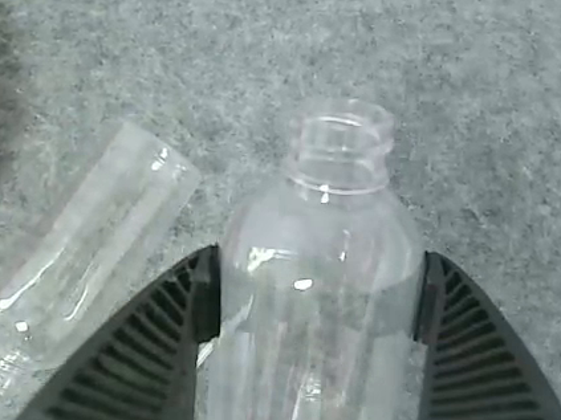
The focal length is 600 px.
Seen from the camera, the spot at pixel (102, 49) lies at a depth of 0.285 metres.
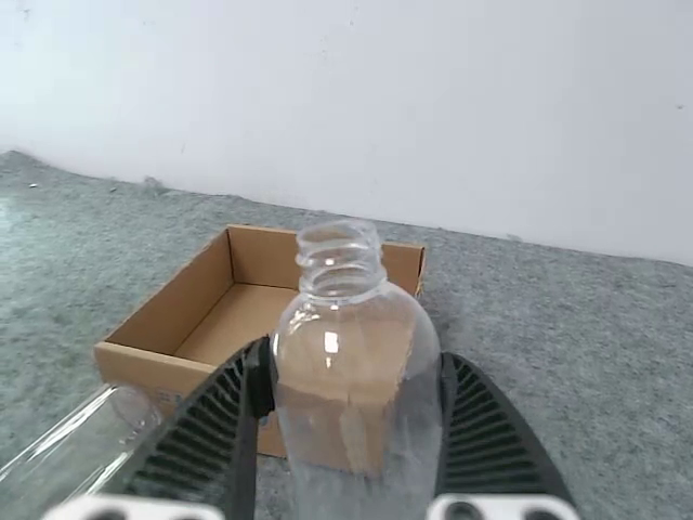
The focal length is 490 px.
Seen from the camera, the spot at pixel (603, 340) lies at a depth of 0.307 metres.
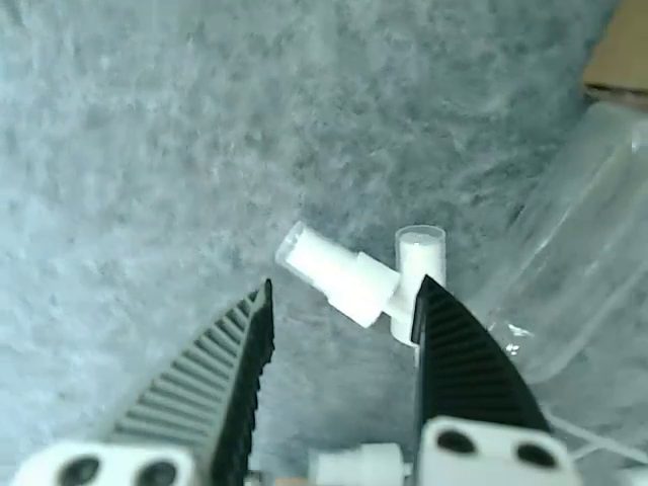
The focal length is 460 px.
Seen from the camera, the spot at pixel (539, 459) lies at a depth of 0.073 metres.
